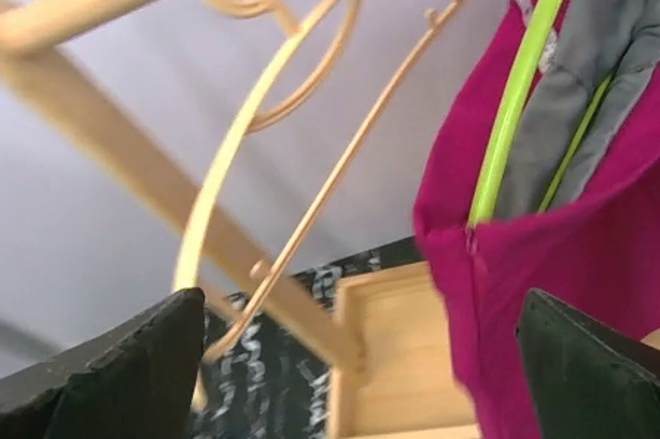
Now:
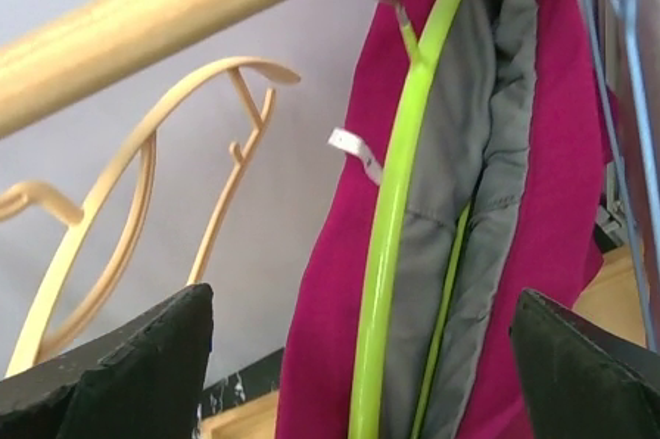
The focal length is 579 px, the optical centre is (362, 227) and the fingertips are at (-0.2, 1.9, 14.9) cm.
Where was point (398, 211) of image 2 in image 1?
[540, 44]
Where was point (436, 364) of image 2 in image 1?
[555, 193]
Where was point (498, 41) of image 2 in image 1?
out of view
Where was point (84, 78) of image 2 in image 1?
out of view
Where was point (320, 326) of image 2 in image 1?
[464, 130]
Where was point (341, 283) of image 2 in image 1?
[485, 104]
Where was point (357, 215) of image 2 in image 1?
[508, 54]
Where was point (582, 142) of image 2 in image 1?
out of view
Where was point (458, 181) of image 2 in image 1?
[604, 50]
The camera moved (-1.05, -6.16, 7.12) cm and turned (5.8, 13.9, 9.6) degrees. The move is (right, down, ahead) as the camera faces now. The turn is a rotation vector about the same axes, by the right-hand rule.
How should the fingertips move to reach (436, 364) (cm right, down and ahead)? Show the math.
Same point in image 1: (555, 193)
Lens distortion: small
Corrected for the turn = (555, 193) rotated by (-5.8, -13.9, -9.6) degrees = (405, 233)
Shift in y = 233 − 364 = -131 px
Pixels from centre = 233 − 227 = 6 px
Depth = (focal length × move down − pixels from centre × move ahead) / shift = (579 × (-6.16) − 6 × 7.12) / (-131) = (-3566.64 − 42.72) / (-131) = -3609.36 / (-131) = 27.6 cm
Right of the camera = (x − centre x) × depth / focal length = (436 − 362) × 27.6 / 579 = 3.5 cm
Down from the camera = (y − centre y) × depth / focal length = (364 − 227) × 27.6 / 579 = 6.5 cm
Offset = (right, down, depth) − fingertips = (3.5, 6.5, 27.6) − (-0.2, 1.9, 14.9) = (3.7, 4.6, 12.7) cm
Between the fingers? no
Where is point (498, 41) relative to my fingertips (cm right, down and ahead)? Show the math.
Same point in image 1: out of view, so can't triangulate
Depth by eye ≈ 32.5 cm
Right of the camera = (x − centre x) × depth / focal length = (498 − 362) × 32.5 / 579 = 7.6 cm
Down from the camera = (y − centre y) × depth / focal length = (41 − 227) × 32.5 / 579 = -10.4 cm
Offset = (right, down, depth) − fingertips = (7.6, -10.4, 32.5) − (-0.2, 1.9, 14.9) = (7.8, -12.3, 17.6) cm
Between the fingers? no
